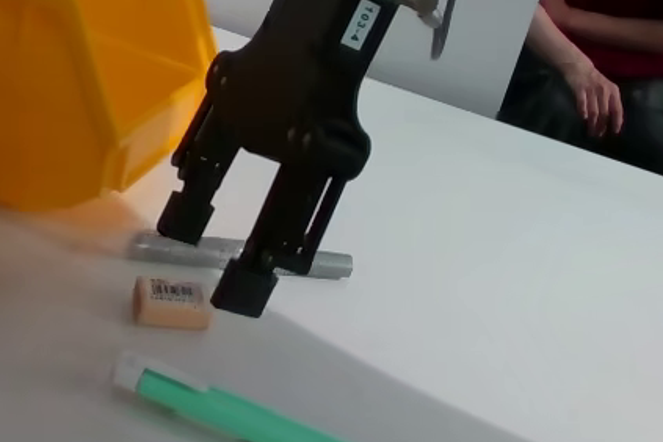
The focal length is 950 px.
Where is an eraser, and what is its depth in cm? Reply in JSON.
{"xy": [173, 300], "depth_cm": 41.1}
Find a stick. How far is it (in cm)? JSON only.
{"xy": [239, 419], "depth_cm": 35.1}
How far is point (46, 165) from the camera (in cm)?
45.5
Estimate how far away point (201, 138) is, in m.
0.38
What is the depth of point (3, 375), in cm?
35.9
